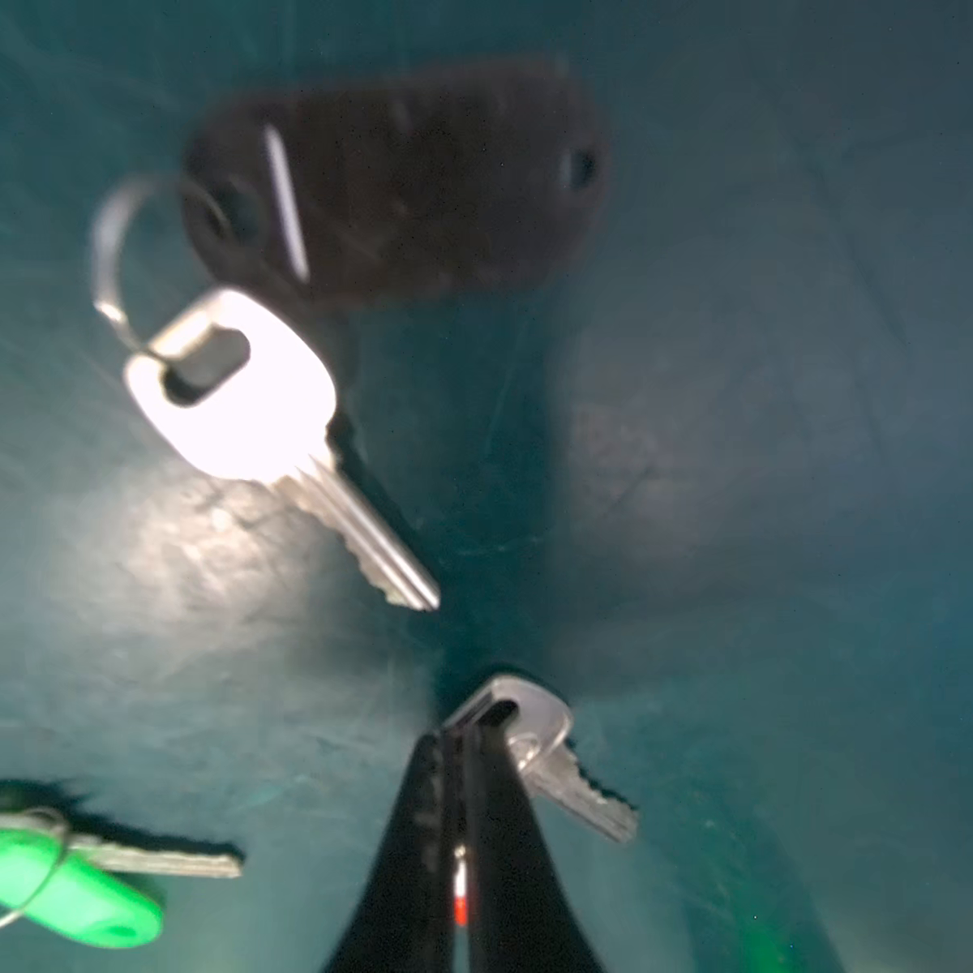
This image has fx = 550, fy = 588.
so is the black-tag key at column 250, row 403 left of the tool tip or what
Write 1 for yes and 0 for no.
1
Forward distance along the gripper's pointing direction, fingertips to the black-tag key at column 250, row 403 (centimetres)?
1.0 centimetres
